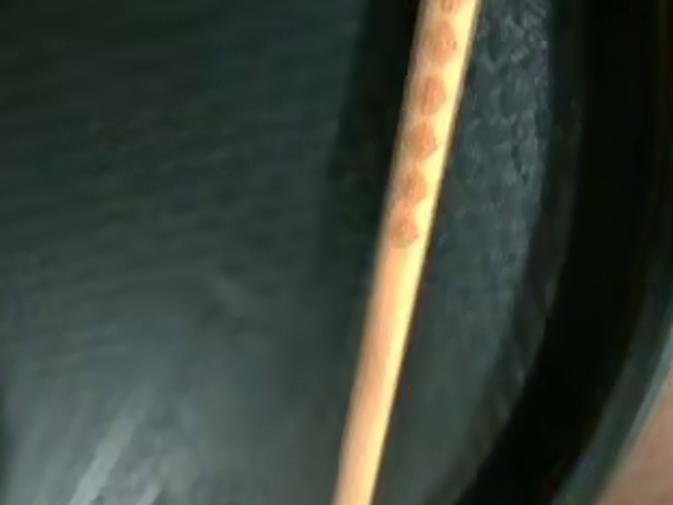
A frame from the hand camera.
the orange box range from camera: not in this picture
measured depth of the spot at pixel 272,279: 13.4 cm
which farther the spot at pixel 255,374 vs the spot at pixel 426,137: the spot at pixel 255,374
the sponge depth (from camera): no sponge visible
